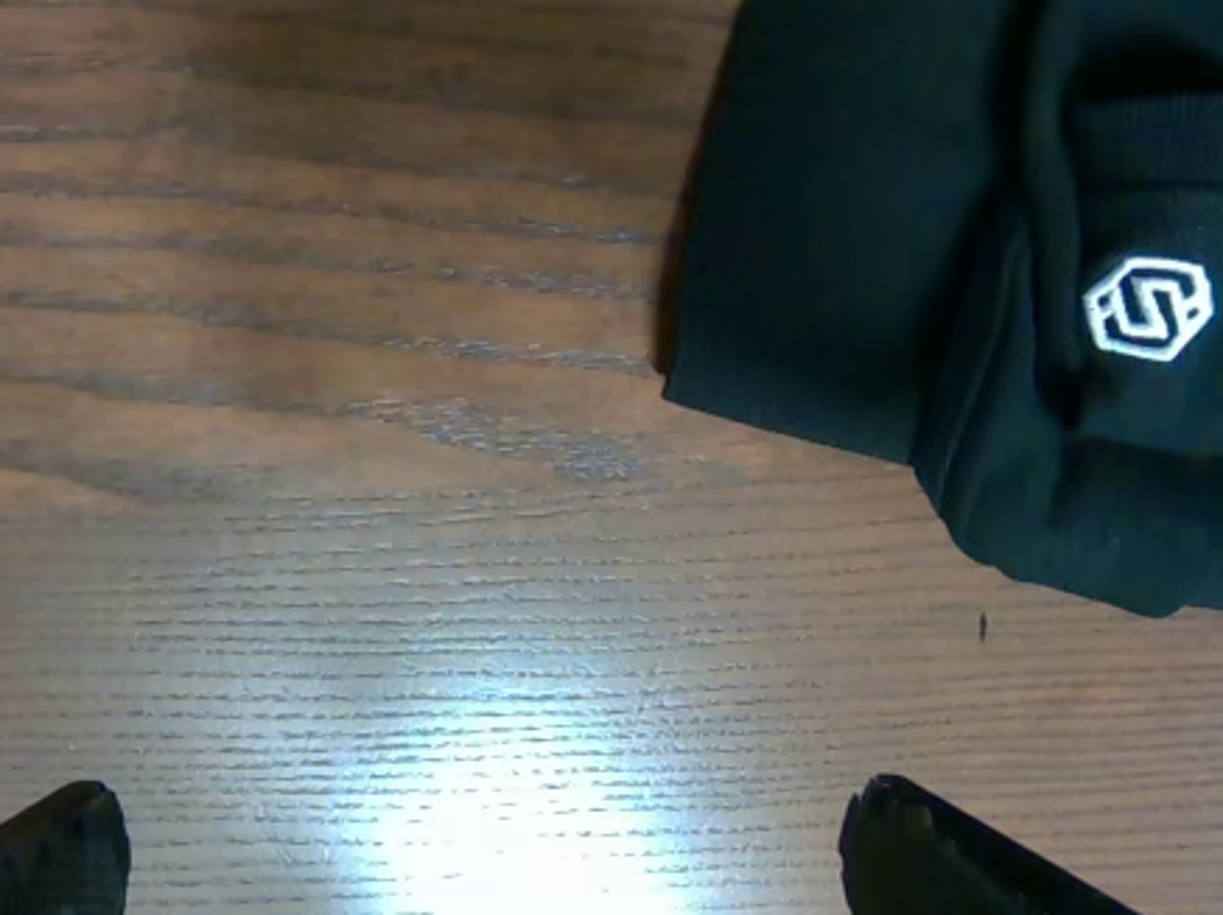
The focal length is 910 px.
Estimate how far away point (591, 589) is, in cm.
19.2
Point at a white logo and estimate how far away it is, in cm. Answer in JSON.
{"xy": [1148, 303], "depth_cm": 14.9}
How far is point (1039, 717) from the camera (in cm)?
20.4
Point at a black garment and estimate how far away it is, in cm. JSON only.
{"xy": [969, 152], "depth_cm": 17.3}
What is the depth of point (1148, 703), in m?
0.205
